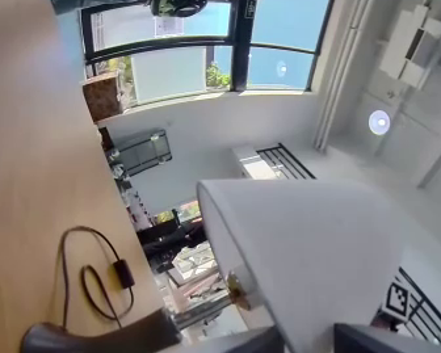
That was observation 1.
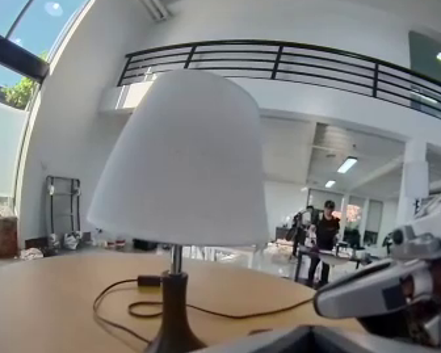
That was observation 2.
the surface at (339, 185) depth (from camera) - 412.3 cm
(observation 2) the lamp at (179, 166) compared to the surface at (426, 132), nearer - The lamp at (179, 166)
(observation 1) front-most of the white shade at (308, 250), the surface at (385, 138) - The white shade at (308, 250)
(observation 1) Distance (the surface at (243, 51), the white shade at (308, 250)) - 401.9 cm
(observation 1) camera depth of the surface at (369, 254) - 10.3 cm
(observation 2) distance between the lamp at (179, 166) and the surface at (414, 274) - 21.7 cm
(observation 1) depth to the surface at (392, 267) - 10.3 cm
